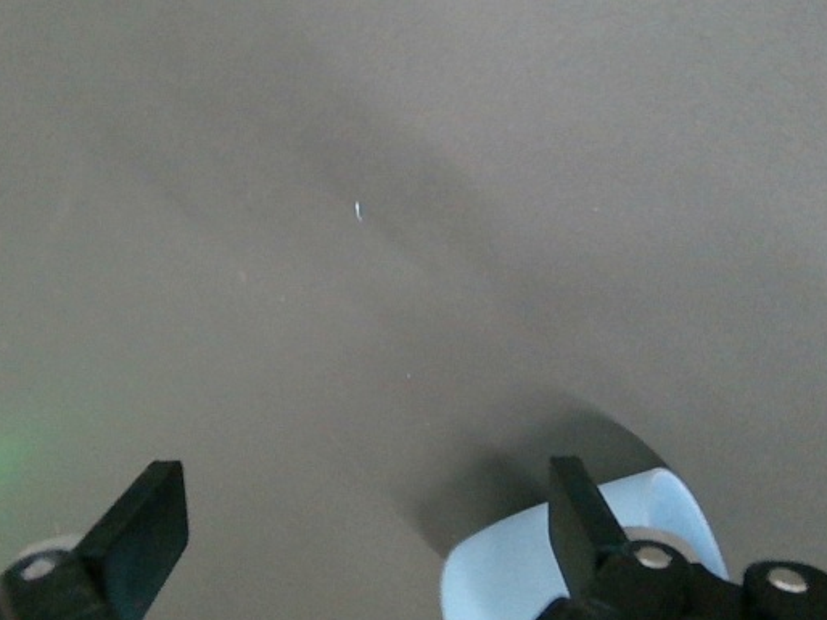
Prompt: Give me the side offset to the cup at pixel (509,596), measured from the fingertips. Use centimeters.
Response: About 5.2 centimetres right.

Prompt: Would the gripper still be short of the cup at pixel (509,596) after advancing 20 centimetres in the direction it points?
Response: No.

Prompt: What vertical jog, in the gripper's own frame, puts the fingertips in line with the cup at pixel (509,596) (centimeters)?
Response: Jog 8.5 centimetres down.

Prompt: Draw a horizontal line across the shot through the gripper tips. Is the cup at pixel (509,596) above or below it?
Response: The cup at pixel (509,596) appears below the gripper tips in the shot.

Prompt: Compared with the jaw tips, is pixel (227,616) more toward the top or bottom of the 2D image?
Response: Pixel (227,616) is closer to the bottom edge than the jaw tips.

